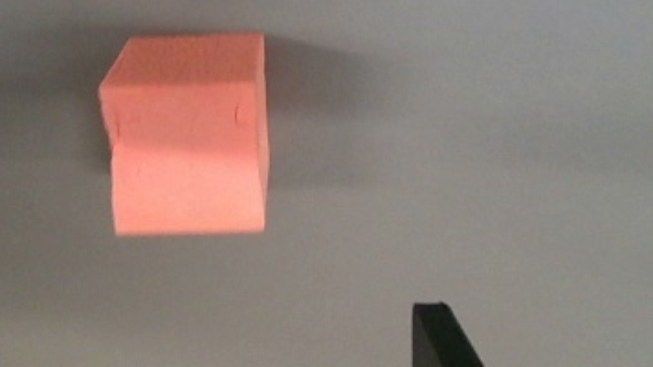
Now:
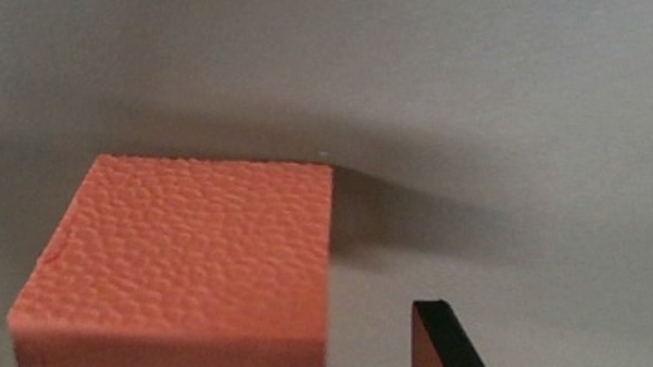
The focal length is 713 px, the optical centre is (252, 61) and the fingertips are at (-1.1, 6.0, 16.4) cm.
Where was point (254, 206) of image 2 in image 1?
[219, 48]
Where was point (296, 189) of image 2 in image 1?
[242, 41]
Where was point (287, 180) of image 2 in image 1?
[237, 39]
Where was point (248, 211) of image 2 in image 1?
[216, 50]
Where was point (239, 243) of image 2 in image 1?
[211, 60]
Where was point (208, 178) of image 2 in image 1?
[193, 41]
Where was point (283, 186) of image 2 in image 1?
[235, 41]
